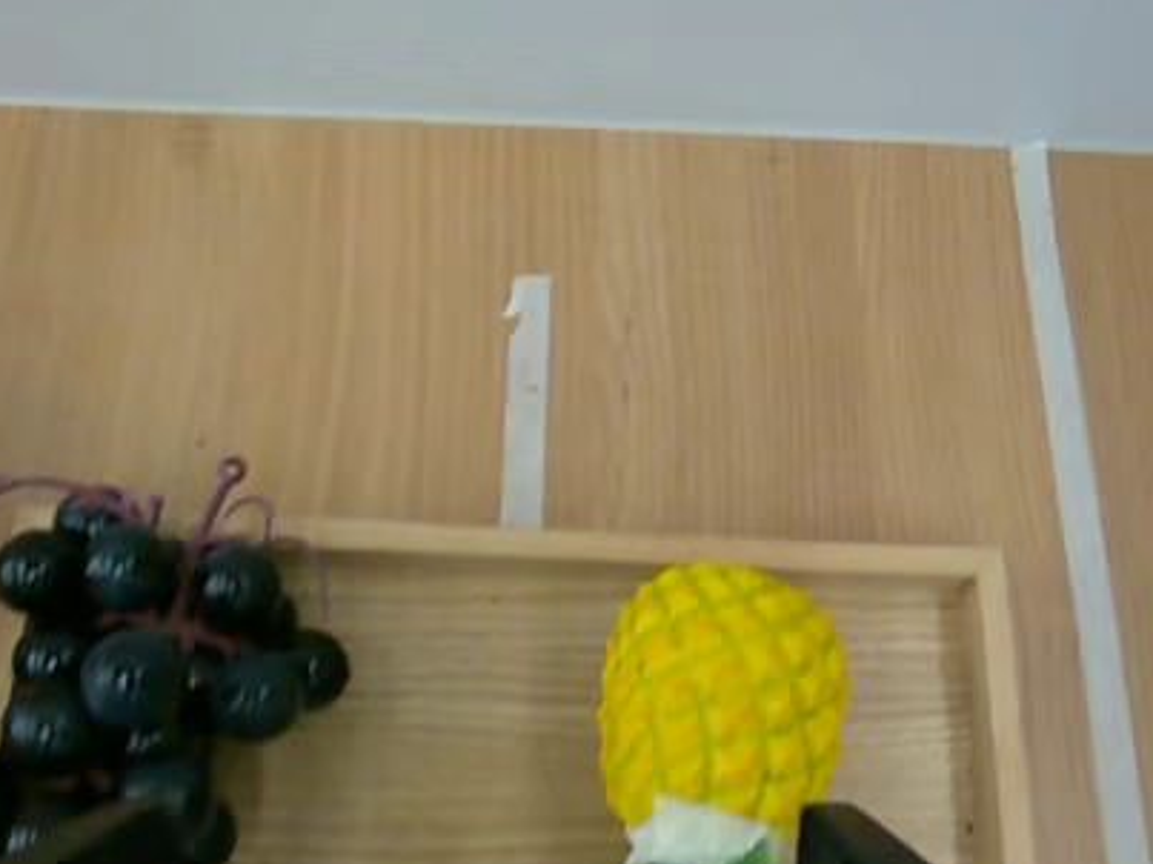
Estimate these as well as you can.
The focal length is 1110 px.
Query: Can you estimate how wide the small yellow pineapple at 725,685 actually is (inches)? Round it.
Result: 2 inches.
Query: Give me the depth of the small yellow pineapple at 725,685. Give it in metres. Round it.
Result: 0.24 metres.
